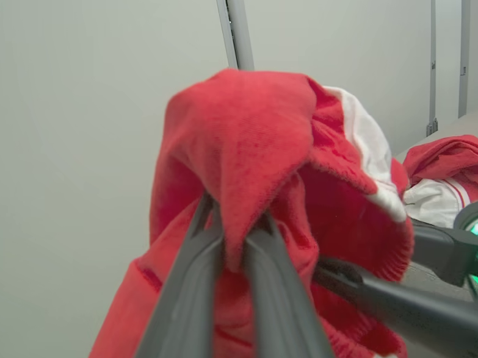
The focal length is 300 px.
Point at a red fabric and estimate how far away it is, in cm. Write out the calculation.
Position in the image: (455, 158)
Opposite edges: (464, 187), (477, 138)
Size in the image = √((477 − 464)² + (187 − 138)²) = 51 px
Real size ≈ 7.6 cm
Depth = focal length × real size ÷ size in the image = 300 × 7.6 ÷ 51 = 44.7 cm
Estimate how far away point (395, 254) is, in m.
0.12
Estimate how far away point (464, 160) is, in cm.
44.1
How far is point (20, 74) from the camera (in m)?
0.48
